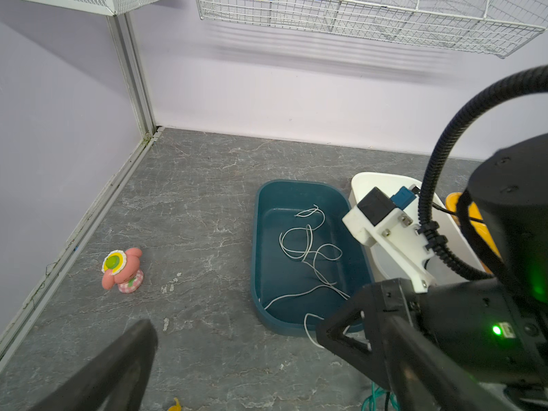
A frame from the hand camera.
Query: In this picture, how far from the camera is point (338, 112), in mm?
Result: 637 millimetres
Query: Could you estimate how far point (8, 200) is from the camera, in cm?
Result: 30.2 centimetres
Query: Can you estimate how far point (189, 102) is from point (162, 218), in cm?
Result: 34.4 centimetres
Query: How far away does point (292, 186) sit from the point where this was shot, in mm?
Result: 435 millimetres
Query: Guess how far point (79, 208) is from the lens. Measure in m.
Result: 0.436 metres
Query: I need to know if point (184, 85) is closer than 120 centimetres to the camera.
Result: yes
